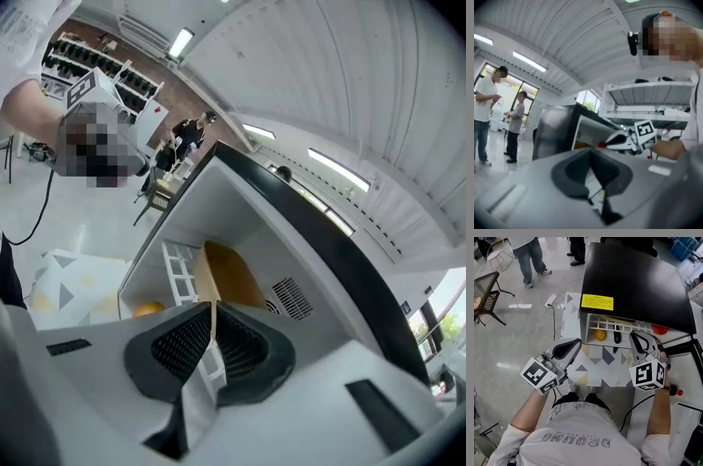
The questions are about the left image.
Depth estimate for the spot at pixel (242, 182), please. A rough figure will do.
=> 13 centimetres
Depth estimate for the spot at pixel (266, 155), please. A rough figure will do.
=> 439 centimetres
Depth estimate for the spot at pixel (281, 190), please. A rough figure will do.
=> 11 centimetres
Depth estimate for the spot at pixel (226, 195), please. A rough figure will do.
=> 21 centimetres
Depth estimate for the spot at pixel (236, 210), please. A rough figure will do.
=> 25 centimetres
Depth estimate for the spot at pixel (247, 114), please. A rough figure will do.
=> 285 centimetres
